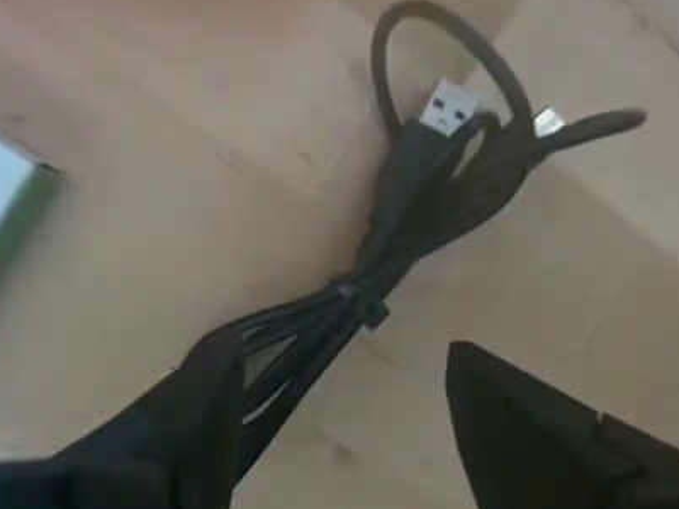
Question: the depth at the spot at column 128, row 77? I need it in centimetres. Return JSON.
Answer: {"answer_cm": 13.1}

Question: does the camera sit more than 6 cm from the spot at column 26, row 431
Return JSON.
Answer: {"answer": true}

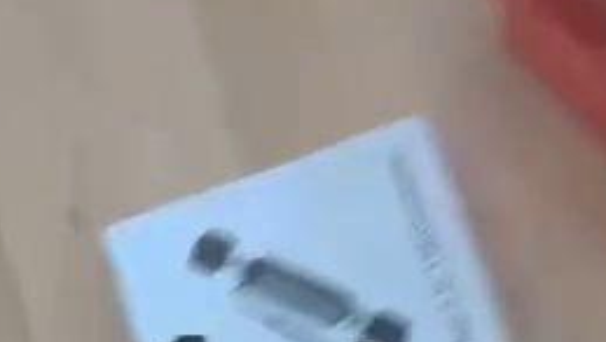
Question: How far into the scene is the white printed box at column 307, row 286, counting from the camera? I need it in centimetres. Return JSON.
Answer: {"answer_cm": 25.1}

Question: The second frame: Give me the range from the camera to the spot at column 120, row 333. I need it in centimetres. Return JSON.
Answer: {"answer_cm": 26.6}

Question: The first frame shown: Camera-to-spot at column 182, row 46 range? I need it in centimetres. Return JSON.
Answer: {"answer_cm": 13.3}

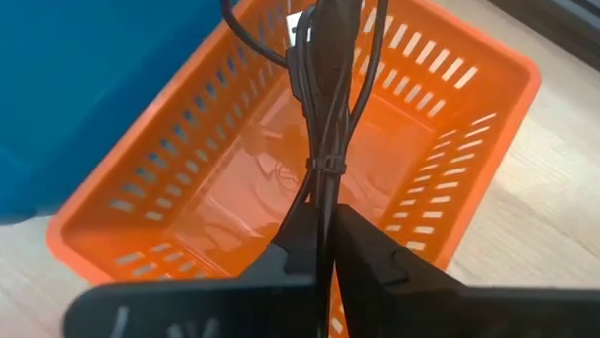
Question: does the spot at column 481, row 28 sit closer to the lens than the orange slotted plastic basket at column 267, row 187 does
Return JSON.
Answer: {"answer": false}

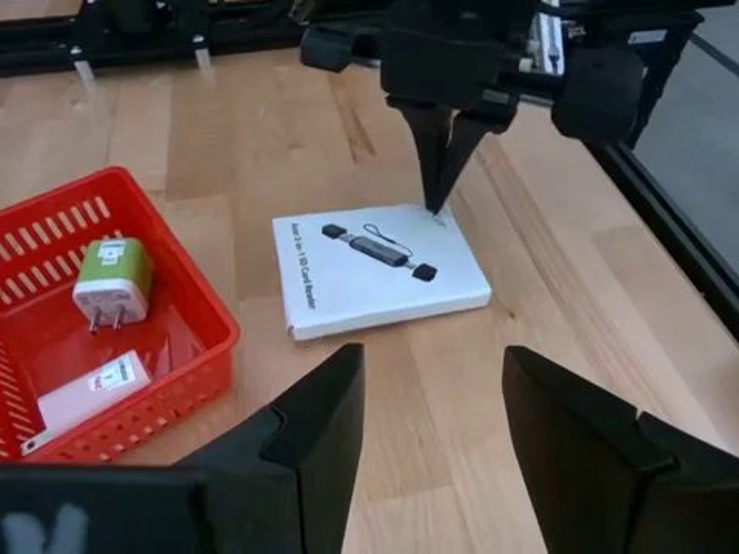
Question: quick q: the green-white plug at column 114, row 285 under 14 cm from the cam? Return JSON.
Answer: {"answer": false}

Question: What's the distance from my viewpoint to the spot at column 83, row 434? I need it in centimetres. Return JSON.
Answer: {"answer_cm": 20.0}

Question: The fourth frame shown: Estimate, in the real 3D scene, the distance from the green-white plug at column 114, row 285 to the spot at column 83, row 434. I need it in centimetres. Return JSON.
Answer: {"answer_cm": 9.2}

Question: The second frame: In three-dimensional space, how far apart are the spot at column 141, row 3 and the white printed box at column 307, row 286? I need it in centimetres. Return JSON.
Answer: {"answer_cm": 12.5}

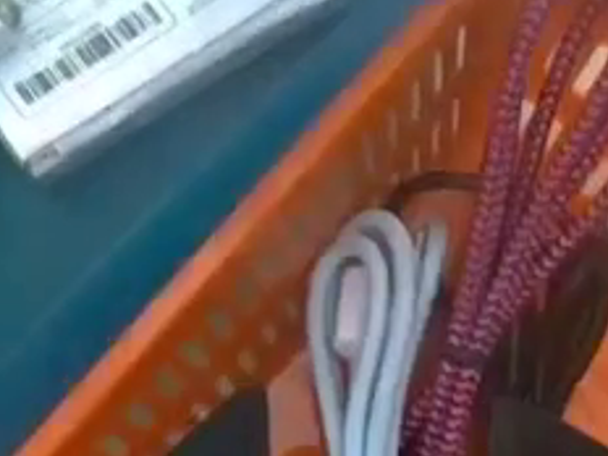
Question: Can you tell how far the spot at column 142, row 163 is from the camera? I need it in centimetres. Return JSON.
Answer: {"answer_cm": 20.1}

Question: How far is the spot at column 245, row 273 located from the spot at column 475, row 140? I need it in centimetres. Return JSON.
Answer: {"answer_cm": 7.0}

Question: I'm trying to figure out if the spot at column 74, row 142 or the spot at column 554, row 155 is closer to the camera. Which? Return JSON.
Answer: {"answer": "spot at column 554, row 155"}

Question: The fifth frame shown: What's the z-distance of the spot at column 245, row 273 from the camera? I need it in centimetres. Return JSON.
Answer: {"answer_cm": 14.4}

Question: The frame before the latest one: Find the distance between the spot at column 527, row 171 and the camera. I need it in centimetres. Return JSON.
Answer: {"answer_cm": 38.3}

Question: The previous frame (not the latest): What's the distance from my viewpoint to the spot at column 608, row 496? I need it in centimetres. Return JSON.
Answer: {"answer_cm": 6.3}

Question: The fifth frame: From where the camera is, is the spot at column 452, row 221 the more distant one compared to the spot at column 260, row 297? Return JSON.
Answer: {"answer": true}

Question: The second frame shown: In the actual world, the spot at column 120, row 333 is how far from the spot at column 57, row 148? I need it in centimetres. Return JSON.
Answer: {"answer_cm": 7.4}

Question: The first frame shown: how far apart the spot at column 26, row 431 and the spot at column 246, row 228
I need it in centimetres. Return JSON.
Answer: {"answer_cm": 7.5}

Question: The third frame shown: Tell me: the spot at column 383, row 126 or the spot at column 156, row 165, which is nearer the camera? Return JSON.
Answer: {"answer": "spot at column 156, row 165"}

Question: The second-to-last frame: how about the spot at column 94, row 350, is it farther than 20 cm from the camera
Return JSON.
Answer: {"answer": true}

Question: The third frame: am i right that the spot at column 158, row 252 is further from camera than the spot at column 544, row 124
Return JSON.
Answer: {"answer": false}

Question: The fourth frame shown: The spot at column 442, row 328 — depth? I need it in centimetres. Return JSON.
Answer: {"answer_cm": 29.0}

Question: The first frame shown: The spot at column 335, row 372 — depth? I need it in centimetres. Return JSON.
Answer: {"answer_cm": 14.2}

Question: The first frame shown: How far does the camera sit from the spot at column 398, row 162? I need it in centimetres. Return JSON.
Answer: {"answer_cm": 13.4}

